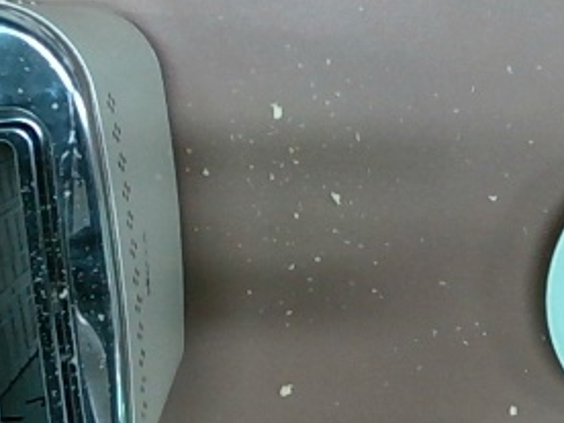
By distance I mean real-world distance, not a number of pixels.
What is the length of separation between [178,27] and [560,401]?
13.72 inches

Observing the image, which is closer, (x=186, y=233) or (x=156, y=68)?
(x=156, y=68)

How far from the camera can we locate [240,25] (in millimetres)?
476

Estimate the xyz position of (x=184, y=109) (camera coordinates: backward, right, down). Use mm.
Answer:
(-488, -60, -64)

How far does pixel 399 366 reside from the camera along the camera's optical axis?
527mm

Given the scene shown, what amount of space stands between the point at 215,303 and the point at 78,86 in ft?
0.787

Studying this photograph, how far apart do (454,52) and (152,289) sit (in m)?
0.231

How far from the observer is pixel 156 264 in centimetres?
40.7

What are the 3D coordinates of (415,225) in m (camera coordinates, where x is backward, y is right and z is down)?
(-0.504, 0.085, 0.009)

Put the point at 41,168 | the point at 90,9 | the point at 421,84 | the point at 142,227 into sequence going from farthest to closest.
1. the point at 421,84
2. the point at 90,9
3. the point at 142,227
4. the point at 41,168

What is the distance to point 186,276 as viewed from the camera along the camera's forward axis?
51.5cm

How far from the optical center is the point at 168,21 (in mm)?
475

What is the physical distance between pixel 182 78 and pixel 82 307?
0.657 feet

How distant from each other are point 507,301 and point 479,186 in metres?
0.079

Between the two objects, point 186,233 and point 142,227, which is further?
point 186,233

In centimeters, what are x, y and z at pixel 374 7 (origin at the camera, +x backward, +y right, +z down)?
(-47.2, 5.6, -12.3)

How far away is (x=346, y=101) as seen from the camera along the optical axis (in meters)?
0.486

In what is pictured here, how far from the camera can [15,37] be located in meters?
0.299

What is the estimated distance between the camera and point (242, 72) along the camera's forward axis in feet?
1.583

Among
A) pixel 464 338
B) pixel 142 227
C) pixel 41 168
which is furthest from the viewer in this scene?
pixel 464 338

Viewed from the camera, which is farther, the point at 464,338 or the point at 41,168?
the point at 464,338

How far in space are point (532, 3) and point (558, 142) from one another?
0.087 meters

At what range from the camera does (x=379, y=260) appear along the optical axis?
510 mm
